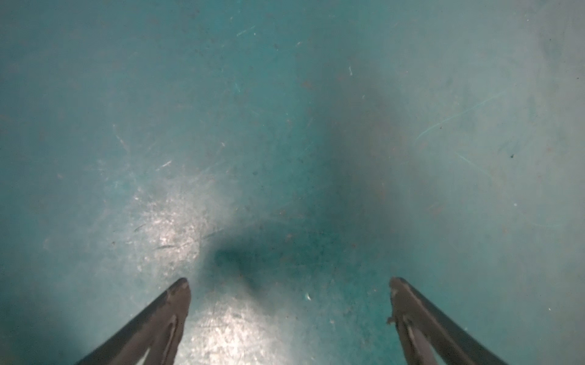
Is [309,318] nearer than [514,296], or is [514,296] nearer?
[309,318]

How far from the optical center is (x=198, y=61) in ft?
0.39

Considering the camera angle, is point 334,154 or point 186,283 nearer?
point 186,283

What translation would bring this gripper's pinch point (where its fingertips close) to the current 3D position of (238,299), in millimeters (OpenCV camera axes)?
(-29, 14, 22)

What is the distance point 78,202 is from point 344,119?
0.15 m

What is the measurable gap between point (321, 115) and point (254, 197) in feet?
0.21

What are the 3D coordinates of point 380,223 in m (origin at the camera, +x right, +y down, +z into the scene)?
(0.059, 0.028, 0.133)

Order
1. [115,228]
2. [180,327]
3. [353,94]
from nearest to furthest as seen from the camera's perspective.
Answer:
1. [180,327]
2. [115,228]
3. [353,94]

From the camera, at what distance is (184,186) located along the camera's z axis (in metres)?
0.12

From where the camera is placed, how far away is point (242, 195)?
12.0 centimetres

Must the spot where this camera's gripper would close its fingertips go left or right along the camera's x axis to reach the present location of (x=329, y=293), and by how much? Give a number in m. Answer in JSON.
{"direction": "right", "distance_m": 0.025}

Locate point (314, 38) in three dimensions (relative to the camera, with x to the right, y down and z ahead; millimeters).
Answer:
(16, -84, 132)

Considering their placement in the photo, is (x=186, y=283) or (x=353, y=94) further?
(x=353, y=94)

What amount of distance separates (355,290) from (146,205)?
0.13 m

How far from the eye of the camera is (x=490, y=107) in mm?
152

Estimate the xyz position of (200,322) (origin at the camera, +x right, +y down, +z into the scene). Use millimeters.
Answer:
(-49, 75, 113)

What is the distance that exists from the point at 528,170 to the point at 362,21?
163 millimetres

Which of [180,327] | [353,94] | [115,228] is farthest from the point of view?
[353,94]

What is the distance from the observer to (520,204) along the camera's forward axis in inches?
5.98

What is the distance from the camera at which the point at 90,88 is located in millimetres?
109

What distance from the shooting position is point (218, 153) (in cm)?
11.9

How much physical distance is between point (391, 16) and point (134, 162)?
186 mm

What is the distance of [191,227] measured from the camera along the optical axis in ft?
0.37

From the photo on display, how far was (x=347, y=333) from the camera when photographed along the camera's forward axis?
0.412 feet

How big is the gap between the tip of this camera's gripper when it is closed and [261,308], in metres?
0.04

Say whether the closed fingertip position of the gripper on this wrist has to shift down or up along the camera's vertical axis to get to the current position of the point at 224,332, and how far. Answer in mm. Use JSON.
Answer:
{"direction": "down", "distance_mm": 30}
